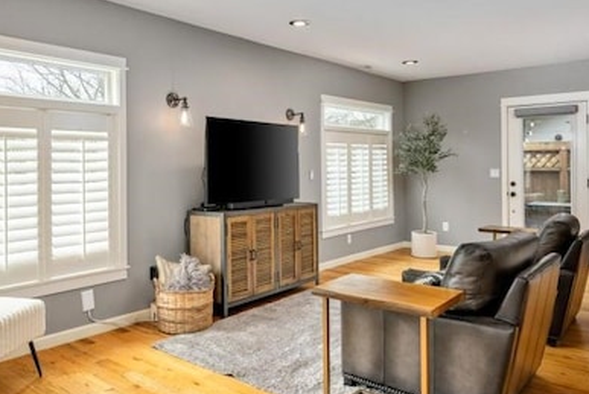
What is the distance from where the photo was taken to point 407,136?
710 centimetres

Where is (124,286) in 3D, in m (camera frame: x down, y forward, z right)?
(0.72, 4.04, -1.38)

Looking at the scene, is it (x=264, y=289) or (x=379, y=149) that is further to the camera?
(x=379, y=149)

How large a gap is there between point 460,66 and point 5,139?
5489mm

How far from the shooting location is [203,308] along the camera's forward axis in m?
3.96

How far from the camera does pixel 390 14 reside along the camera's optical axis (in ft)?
14.0

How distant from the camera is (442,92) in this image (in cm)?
747

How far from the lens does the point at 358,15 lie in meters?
4.31

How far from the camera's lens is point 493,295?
8.65 ft

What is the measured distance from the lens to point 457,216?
7445 millimetres

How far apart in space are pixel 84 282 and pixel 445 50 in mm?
4473

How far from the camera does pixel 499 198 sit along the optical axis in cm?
708

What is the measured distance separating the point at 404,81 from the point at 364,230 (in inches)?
97.6

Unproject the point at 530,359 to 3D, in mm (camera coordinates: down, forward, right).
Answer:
(894, 2942, 1300)

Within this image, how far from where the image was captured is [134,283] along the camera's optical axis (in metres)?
4.12

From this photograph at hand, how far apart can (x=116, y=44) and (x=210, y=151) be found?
117cm

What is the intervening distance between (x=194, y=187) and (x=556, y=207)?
4.78m

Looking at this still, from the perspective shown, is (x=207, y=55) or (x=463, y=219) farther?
(x=463, y=219)

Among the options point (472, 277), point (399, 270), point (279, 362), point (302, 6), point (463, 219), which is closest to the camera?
point (472, 277)

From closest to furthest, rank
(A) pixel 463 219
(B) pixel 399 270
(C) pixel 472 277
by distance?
(C) pixel 472 277
(B) pixel 399 270
(A) pixel 463 219

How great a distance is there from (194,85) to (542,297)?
3227 millimetres

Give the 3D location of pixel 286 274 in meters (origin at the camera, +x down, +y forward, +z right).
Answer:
(0.74, 4.95, -0.08)

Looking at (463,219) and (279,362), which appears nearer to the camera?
(279,362)
